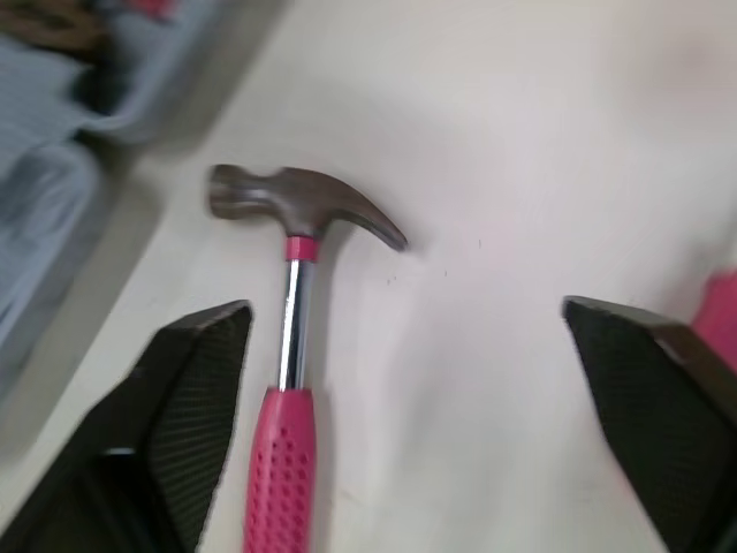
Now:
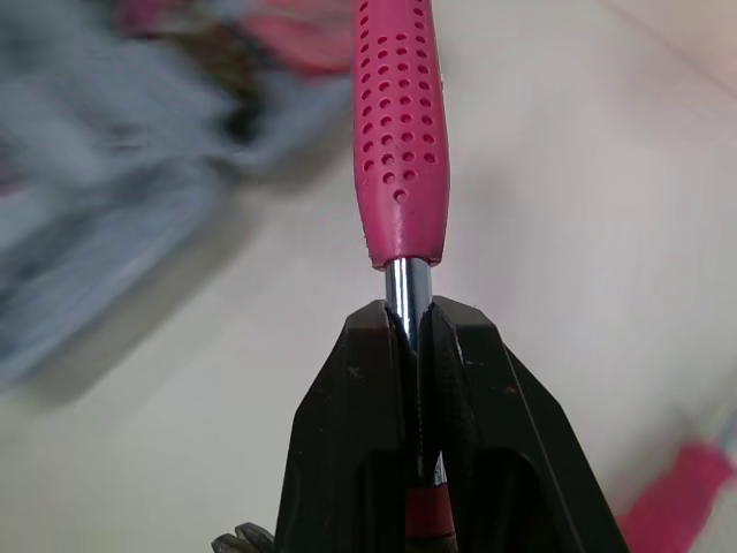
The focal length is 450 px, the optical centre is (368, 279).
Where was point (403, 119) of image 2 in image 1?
moved
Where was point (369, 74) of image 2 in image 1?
moved
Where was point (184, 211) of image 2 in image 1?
[67, 205]
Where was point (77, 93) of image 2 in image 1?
out of view
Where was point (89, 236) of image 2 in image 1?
out of view
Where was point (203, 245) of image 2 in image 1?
[101, 237]
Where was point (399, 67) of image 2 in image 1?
moved
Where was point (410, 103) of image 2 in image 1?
moved
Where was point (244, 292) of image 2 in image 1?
[169, 272]
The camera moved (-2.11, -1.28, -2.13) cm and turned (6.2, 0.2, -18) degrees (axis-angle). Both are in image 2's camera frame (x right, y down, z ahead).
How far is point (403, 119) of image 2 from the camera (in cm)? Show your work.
In image 1: it moved, so can't triangulate
Estimated depth ≈ 10.1 cm
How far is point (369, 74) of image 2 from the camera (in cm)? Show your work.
In image 1: it moved, so can't triangulate
Estimated depth ≈ 10.7 cm
